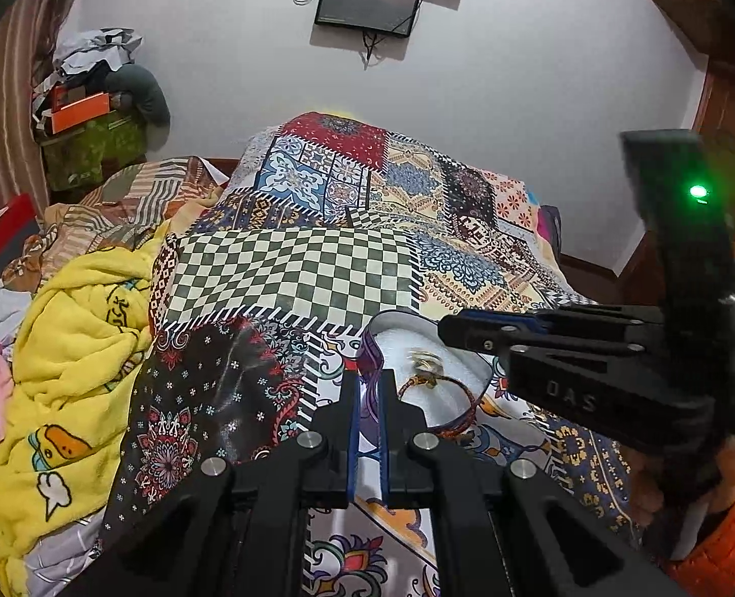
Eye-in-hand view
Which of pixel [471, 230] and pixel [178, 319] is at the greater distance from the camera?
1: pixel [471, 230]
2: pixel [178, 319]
1
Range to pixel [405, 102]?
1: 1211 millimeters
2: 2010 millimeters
1
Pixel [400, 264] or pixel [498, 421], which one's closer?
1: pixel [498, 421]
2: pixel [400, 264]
1
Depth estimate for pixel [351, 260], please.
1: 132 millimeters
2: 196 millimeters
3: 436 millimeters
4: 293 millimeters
4
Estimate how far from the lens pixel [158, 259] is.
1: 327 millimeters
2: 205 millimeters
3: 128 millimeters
1
